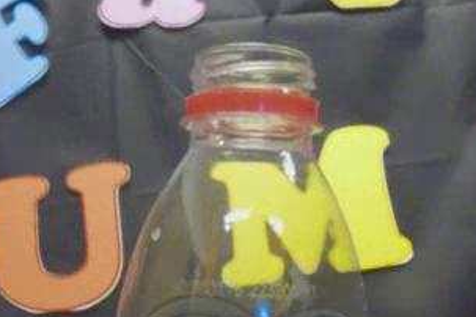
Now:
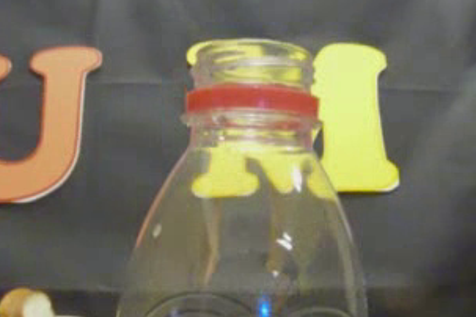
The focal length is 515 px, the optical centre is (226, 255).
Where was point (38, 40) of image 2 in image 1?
[69, 157]
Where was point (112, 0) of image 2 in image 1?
[129, 111]
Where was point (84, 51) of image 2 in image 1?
[112, 166]
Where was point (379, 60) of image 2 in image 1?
[382, 137]
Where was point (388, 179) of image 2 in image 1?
[402, 252]
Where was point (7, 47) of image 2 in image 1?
[42, 167]
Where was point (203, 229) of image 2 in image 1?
moved
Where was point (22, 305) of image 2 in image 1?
out of view
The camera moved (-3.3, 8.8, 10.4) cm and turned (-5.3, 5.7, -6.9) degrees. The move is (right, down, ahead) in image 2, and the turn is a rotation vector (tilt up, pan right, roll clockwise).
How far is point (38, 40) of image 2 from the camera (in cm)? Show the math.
Match in image 1: (69, 157)
Lens distortion: too large to triangulate
Estimated depth ≈ 78.9 cm
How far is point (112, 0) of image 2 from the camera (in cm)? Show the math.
Match in image 1: (129, 111)
Lens distortion: too large to triangulate
Estimated depth ≈ 79.8 cm
